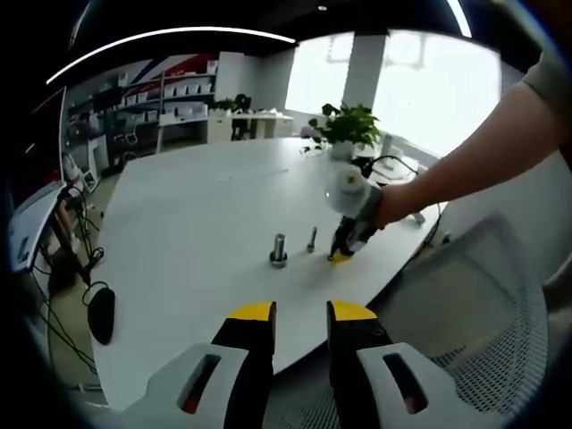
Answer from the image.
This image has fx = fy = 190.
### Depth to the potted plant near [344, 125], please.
37.5 in

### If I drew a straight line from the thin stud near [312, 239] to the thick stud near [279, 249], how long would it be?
3.6 in

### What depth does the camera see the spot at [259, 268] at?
13.8 in

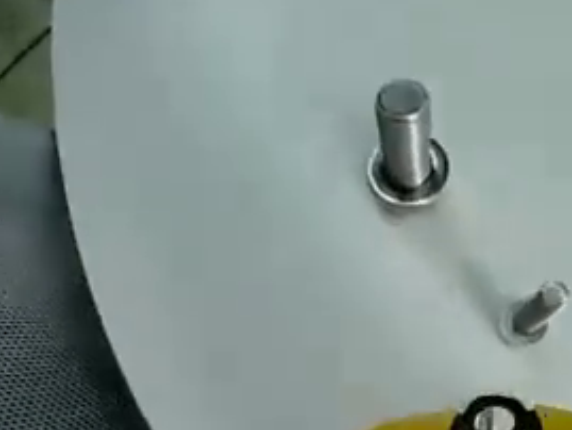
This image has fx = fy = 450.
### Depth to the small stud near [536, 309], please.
4.9 in

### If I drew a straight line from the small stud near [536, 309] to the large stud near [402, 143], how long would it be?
3.0 in

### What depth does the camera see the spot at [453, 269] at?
7.3 in

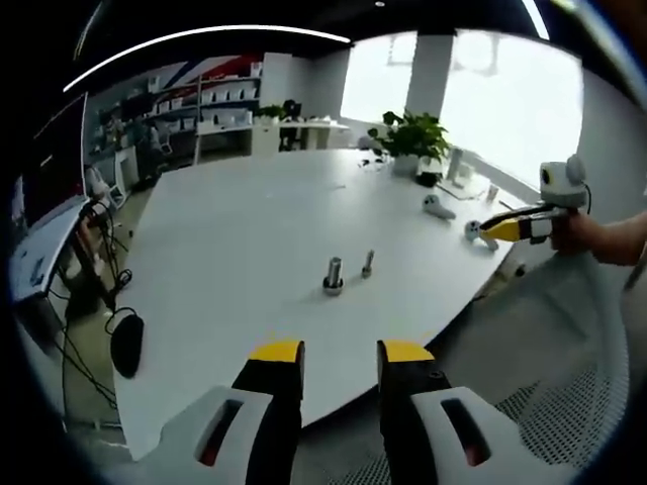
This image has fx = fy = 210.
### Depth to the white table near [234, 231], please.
18.5 in

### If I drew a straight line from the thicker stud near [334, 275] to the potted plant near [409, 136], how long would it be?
34.8 in

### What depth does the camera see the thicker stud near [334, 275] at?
13.4 in

